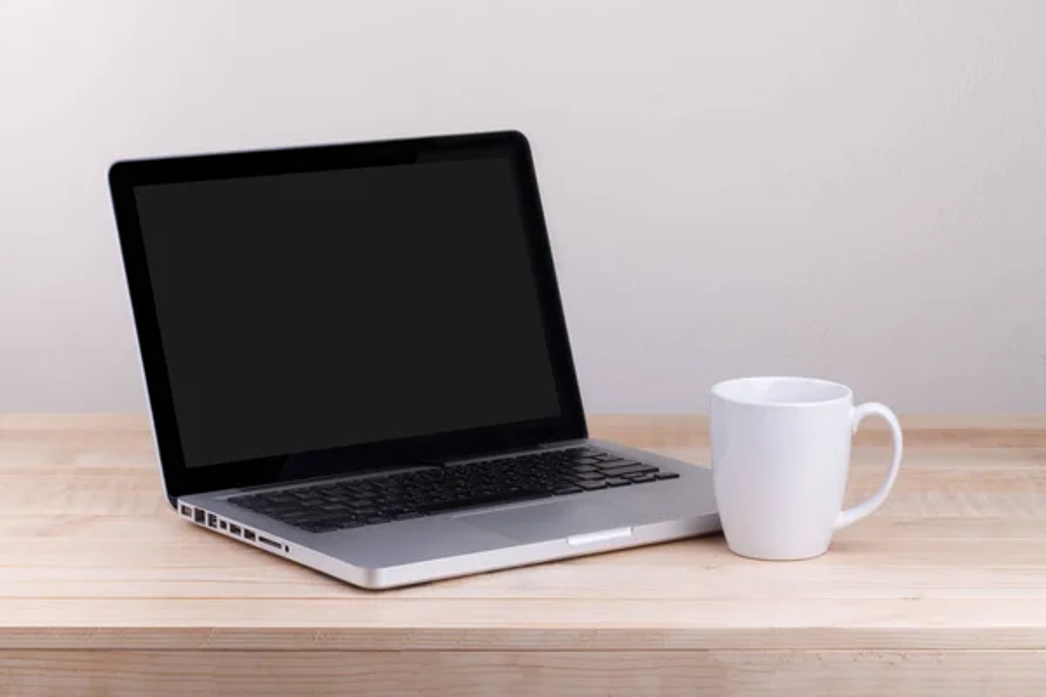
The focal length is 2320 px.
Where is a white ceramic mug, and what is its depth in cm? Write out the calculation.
Pixel: (788, 464)
Endpoints: (774, 558), (801, 378)
Span in the image = √((801 − 774)² + (558 − 378)²) = 182 px
Physical span ≈ 11.0 cm
Depth = focal length × physical span / span in the image = 2320 × 11.0 / 182 = 140.2 cm
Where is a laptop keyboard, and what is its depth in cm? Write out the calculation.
Pixel: (448, 490)
Endpoints: (229, 500), (672, 473)
Span in the image = √((672 − 229)² + (500 − 473)²) = 444 px
Physical span ≈ 29.1 cm
Depth = focal length × physical span / span in the image = 2320 × 29.1 / 444 = 152.1 cm
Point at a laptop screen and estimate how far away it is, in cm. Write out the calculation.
Pixel: (344, 307)
Endpoints: (156, 311), (536, 304)
Span in the image = √((536 − 156)² + (311 − 304)²) = 380 px
Physical span ≈ 26.5 cm
Depth = focal length × physical span / span in the image = 2320 × 26.5 / 380 = 161.8 cm
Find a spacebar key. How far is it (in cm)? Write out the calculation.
Pixel: (485, 500)
Endpoints: (417, 509), (551, 493)
Span in the image = √((551 − 417)² + (509 − 493)²) = 135 px
Physical span ≈ 8.7 cm
Depth = focal length × physical span / span in the image = 2320 × 8.7 / 135 = 149.5 cm
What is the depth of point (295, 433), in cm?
157.4
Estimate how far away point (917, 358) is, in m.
2.150
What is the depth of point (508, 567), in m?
1.400
